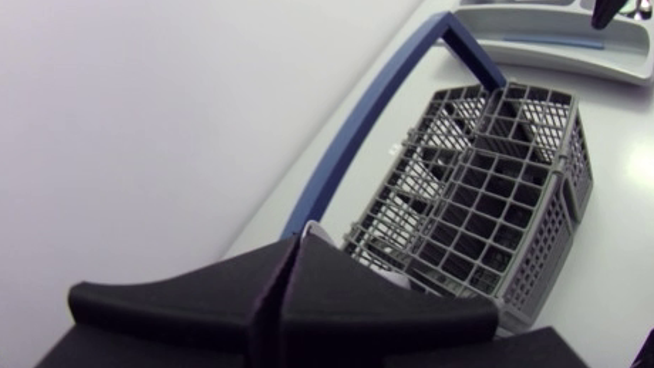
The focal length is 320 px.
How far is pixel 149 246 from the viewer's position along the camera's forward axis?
680 millimetres

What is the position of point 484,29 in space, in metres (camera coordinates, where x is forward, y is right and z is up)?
(0.443, 0.264, 0.250)

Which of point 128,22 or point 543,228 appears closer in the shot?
point 543,228

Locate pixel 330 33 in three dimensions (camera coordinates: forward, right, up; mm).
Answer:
(664, 10, 335)

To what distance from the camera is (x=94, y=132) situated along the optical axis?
0.542 m

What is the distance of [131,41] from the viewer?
51.1 cm

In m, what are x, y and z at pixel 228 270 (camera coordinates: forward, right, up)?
(0.068, -0.022, -0.020)

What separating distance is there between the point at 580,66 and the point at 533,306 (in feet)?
0.835

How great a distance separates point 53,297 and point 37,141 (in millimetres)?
450

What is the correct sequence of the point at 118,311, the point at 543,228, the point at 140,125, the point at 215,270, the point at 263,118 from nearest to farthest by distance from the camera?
1. the point at 118,311
2. the point at 215,270
3. the point at 543,228
4. the point at 140,125
5. the point at 263,118

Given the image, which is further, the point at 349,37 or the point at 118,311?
the point at 349,37

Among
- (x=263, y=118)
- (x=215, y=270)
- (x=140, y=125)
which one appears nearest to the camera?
(x=215, y=270)

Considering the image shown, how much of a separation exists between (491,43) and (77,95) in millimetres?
745

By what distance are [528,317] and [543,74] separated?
0.981ft

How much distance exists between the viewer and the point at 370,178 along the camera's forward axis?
1.634 ft

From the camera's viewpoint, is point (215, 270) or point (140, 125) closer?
point (215, 270)

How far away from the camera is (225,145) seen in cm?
66.8

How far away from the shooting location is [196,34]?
56.1 centimetres

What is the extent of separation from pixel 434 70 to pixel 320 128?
309 mm

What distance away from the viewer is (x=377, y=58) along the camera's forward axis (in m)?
0.726

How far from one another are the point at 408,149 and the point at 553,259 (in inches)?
6.26

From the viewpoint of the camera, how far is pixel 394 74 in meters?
0.167

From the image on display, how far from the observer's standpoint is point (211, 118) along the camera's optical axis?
2.090 ft
